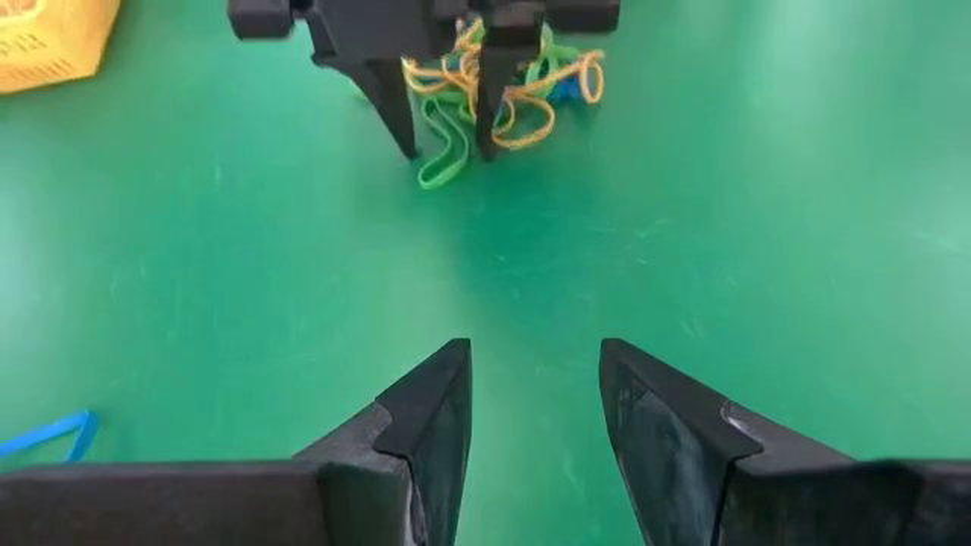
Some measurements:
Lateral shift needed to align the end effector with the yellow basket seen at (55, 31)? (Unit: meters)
Left: 0.316 meters

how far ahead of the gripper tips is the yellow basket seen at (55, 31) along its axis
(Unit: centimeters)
About 28.3 centimeters

